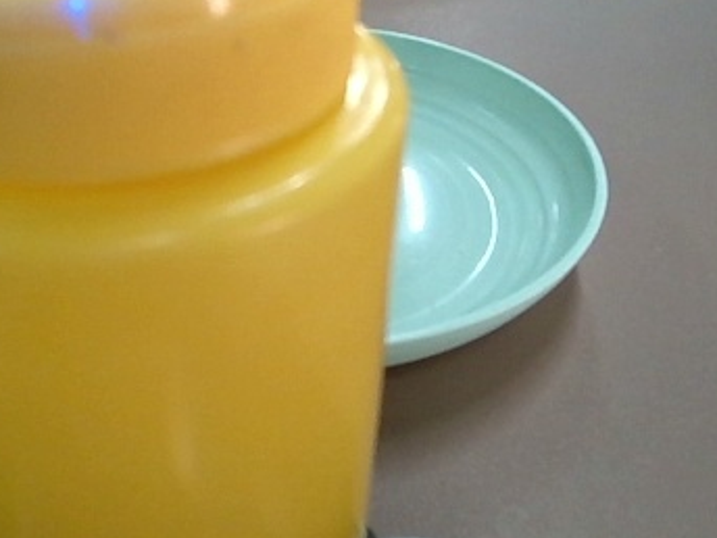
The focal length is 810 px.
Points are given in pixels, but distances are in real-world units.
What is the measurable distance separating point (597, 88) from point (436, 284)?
0.17 metres

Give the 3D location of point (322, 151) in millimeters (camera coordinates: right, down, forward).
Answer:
(-3, -10, 67)

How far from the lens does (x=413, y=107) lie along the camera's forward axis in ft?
1.06

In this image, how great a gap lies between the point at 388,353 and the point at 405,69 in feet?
0.56

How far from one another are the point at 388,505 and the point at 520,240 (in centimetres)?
13.5

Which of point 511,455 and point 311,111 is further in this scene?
point 511,455

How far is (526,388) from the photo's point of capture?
0.22 m

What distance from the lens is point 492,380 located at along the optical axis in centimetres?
22.5

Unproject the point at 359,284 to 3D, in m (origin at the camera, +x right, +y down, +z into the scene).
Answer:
(0.000, 0.001, 0.075)

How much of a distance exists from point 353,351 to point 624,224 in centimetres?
22.8

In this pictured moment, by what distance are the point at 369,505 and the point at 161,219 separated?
0.468 ft

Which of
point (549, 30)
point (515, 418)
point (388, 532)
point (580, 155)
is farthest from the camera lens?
point (549, 30)

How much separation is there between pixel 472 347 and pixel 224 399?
17.0 centimetres

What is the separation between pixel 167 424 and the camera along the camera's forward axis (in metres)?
0.07

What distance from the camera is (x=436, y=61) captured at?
12.93 inches

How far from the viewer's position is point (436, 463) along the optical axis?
0.664 ft

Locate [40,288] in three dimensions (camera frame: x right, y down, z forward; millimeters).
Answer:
(-24, 2, 60)

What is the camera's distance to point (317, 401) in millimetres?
78

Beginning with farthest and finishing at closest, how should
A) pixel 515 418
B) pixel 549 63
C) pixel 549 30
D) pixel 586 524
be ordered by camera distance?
pixel 549 30, pixel 549 63, pixel 515 418, pixel 586 524

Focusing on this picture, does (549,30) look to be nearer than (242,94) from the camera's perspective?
No

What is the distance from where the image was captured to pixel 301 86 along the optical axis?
0.211ft

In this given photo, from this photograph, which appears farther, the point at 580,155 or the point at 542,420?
the point at 580,155

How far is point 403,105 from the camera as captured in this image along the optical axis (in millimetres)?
79
